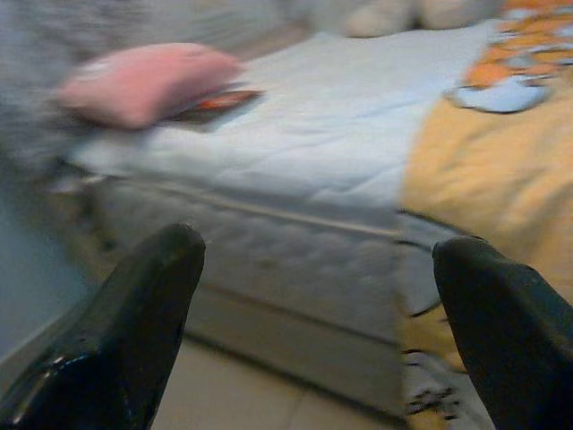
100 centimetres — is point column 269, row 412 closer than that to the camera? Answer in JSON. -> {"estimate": true}
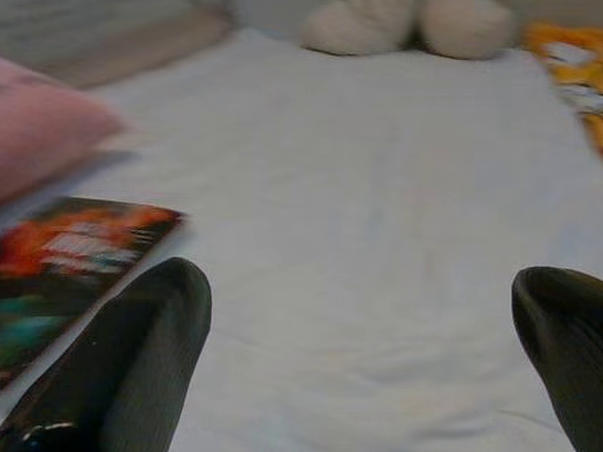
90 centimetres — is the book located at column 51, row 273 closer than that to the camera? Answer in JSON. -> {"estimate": true}
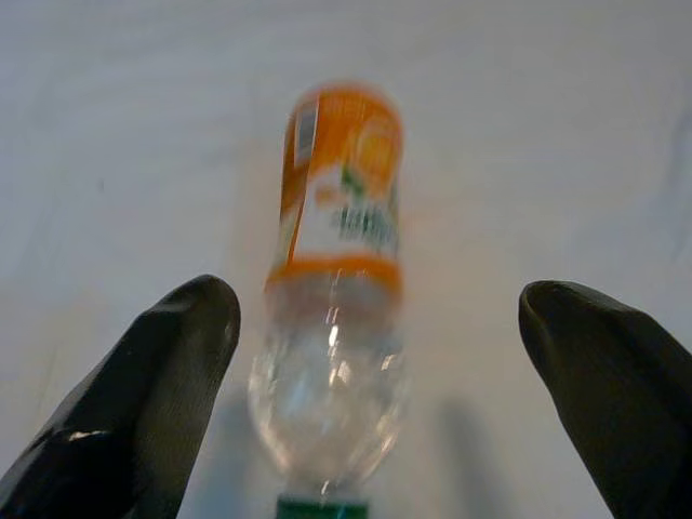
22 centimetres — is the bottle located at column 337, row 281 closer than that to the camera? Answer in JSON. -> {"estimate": true}
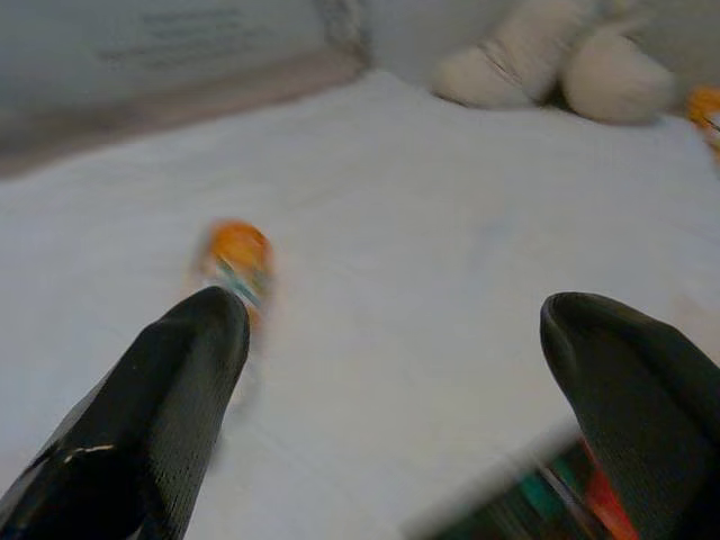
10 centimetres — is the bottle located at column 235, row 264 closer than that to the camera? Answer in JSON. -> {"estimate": false}
